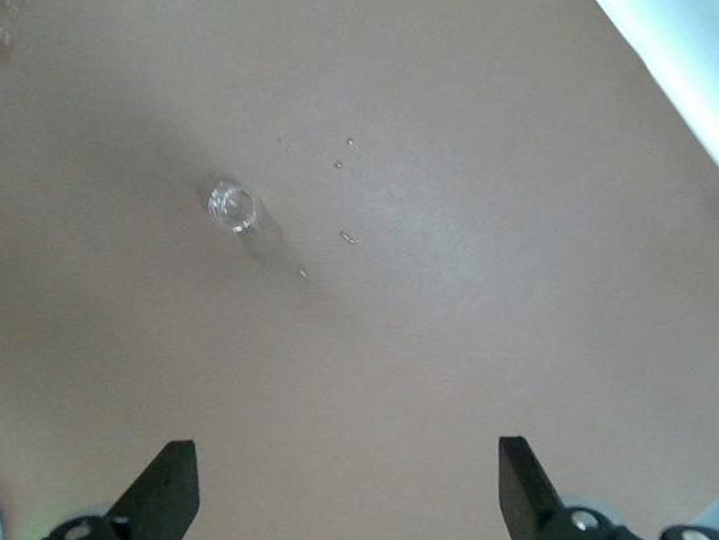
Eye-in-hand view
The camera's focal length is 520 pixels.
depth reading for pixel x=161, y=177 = 60.7cm.
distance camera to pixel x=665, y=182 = 62.3cm.
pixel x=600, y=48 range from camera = 60.0cm.
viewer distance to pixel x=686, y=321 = 64.7cm.
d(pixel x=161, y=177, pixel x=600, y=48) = 54.8cm.
